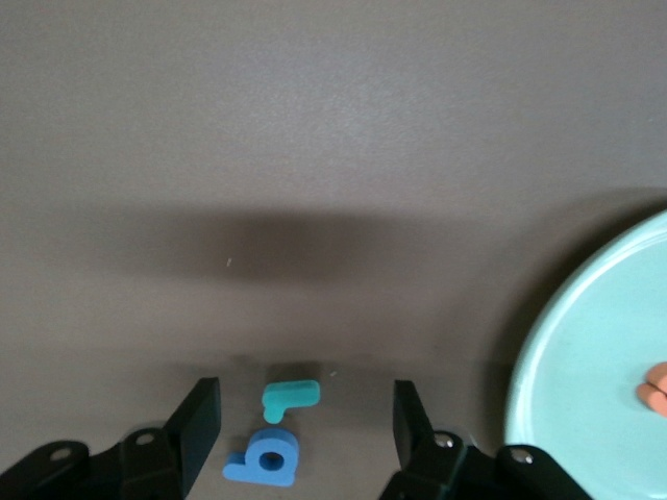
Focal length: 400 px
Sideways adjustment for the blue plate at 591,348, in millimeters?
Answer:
About 127 mm to the right, I think.
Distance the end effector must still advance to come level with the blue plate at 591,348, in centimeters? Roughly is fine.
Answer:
Close to 2 cm.
